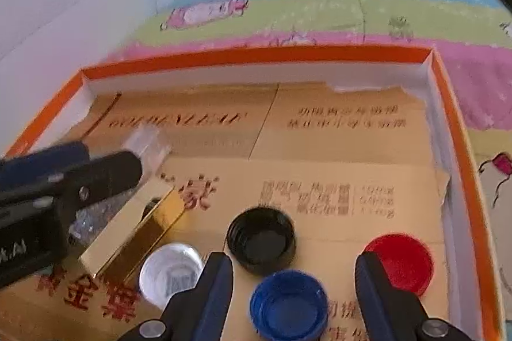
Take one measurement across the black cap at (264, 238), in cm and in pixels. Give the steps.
Actual size ~ 3.0 cm
Edges: (240, 264), (287, 215)
Size in the image = sqrt((287 - 240)**2 + (264 - 215)**2) = 68 px
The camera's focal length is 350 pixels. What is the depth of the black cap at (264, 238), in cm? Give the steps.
Distance from the camera = focal length * actual size / size in the image = 350 * 3.0 / 68 = 15.4 cm
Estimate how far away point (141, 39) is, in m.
0.39
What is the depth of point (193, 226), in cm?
17.3
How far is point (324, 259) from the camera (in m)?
0.15
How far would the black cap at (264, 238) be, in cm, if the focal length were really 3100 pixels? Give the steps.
Distance from the camera = focal length * actual size / size in the image = 3100 * 3.0 / 68 = 136.8 cm
